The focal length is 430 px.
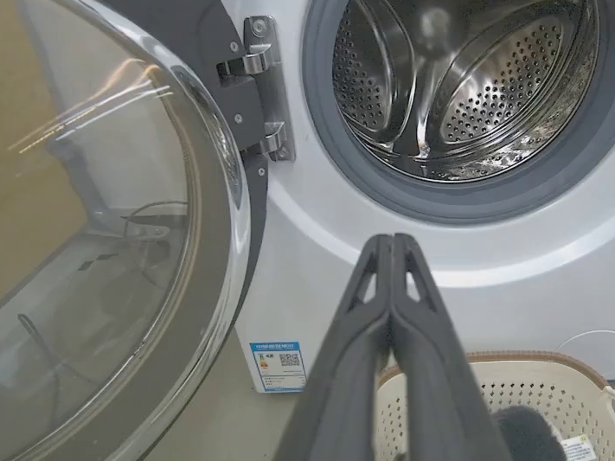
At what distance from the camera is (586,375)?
1.479 ft

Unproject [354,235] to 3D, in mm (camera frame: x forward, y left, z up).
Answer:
(504, -55, -7)

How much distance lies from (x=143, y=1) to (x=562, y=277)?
0.493 metres

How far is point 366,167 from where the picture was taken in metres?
0.456

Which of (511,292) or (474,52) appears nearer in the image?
(511,292)

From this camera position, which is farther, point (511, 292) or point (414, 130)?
point (414, 130)

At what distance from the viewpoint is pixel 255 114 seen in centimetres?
39.1

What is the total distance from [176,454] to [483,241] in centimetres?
53.3

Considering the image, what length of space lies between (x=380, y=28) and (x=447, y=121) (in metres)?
0.209

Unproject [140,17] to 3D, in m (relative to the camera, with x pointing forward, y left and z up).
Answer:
(0.284, 0.103, 0.133)

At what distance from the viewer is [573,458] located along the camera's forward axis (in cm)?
40.5

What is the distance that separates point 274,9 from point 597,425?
22.22 inches

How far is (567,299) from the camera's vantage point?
483 mm

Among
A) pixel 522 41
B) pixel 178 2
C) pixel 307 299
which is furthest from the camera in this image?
pixel 522 41

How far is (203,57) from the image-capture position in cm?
33.1

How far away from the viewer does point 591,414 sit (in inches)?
17.41

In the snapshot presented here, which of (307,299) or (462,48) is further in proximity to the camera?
(462,48)

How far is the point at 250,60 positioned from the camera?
382 mm

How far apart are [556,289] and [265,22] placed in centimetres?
44.3

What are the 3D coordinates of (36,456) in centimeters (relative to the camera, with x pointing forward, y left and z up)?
(30.6, 17.2, -14.6)

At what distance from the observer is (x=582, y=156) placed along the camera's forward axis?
0.400 metres

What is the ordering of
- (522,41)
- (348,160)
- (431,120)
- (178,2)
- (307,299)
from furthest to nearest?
(431,120), (522,41), (307,299), (348,160), (178,2)

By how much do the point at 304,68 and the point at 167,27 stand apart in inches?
5.58
